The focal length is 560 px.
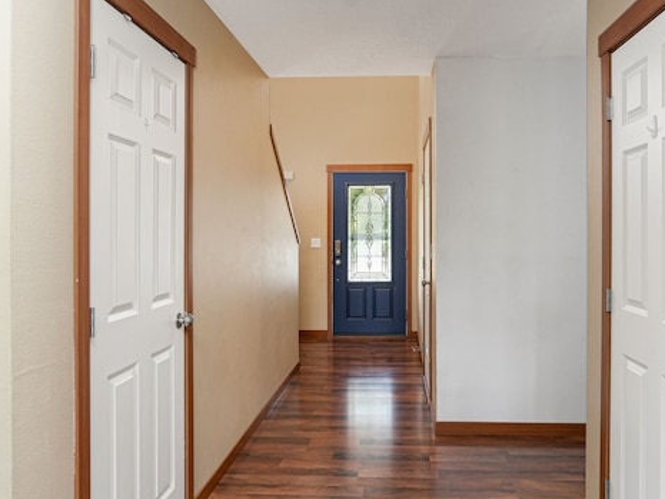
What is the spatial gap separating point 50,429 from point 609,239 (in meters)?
1.97

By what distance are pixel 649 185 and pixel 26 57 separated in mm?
1848

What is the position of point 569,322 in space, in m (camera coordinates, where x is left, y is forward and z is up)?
(-1.52, 3.50, -0.47)

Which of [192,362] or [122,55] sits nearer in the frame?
[122,55]

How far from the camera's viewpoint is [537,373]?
3531 millimetres

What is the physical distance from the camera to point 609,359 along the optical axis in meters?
2.17

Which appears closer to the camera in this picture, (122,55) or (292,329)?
(122,55)

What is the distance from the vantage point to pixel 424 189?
4814 millimetres

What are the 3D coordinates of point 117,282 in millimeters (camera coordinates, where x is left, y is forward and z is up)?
(700, 1905, -107)

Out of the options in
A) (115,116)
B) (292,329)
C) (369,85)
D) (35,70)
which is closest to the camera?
(35,70)

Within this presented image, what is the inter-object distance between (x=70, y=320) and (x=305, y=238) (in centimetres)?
542

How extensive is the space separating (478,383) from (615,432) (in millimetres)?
1470

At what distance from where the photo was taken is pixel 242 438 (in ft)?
11.2

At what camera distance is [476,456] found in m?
3.25

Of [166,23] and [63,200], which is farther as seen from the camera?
[166,23]

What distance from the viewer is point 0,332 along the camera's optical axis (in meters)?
1.37

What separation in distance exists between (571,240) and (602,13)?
1.63 m

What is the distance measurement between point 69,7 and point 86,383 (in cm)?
106

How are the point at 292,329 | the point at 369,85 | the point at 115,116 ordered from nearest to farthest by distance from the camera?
the point at 115,116, the point at 292,329, the point at 369,85

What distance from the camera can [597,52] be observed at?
2.26 m

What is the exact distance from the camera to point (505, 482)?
9.51ft

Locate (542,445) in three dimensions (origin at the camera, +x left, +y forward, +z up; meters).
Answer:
(-1.29, 3.40, -1.20)

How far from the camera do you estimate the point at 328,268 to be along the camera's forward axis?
22.9ft
